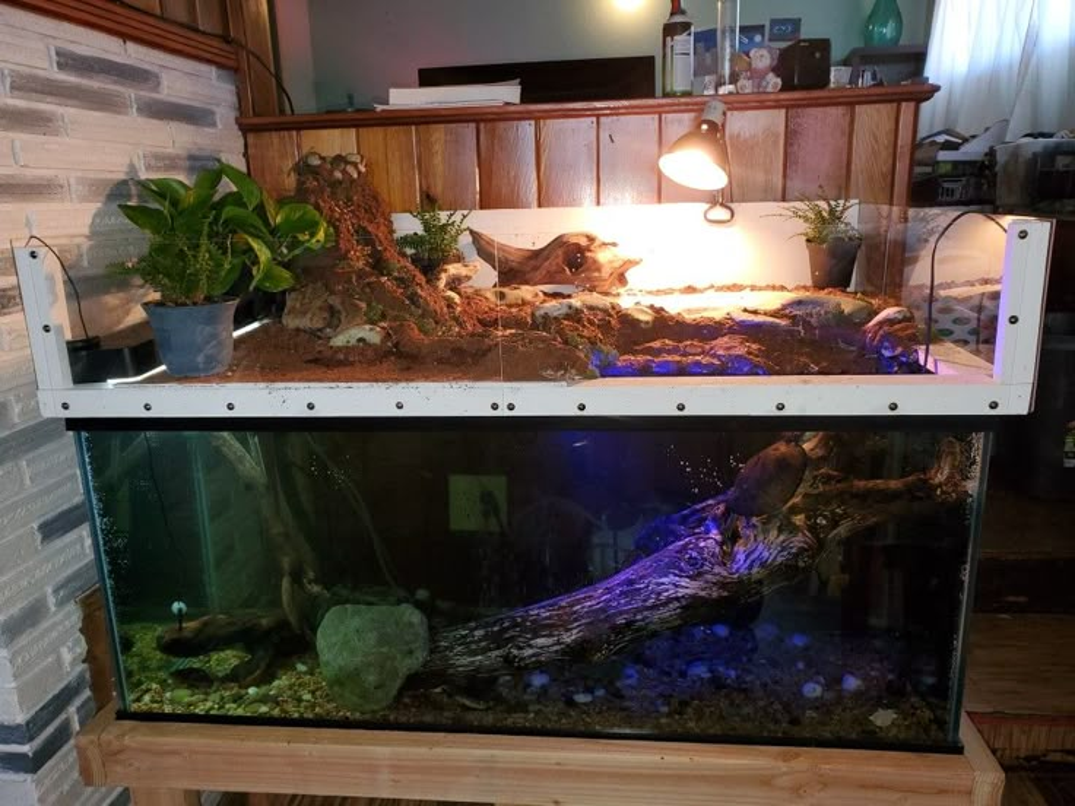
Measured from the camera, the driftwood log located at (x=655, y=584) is 200 centimetres away.
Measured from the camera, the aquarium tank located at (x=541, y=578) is 202 centimetres away.
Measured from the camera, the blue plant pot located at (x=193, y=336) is 197 centimetres away.
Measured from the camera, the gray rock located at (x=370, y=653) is 207 centimetres away.
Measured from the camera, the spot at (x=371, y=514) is 201 centimetres away.
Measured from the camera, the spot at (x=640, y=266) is 272 centimetres away.
